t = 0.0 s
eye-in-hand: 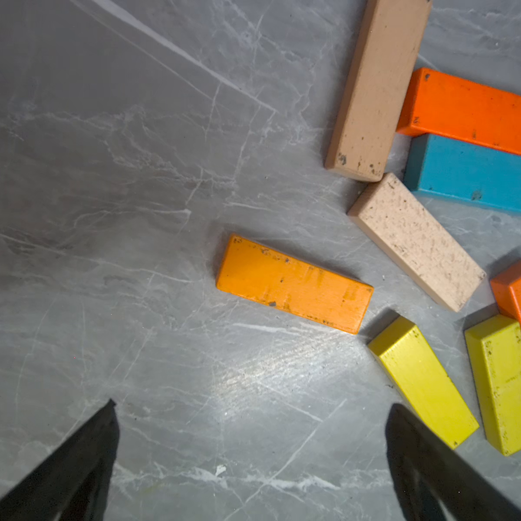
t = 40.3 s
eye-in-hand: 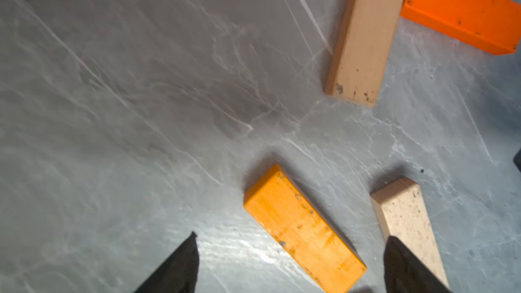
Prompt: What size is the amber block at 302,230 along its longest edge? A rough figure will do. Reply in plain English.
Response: 9 centimeters end to end.

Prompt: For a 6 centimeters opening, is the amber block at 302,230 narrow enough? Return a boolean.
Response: True

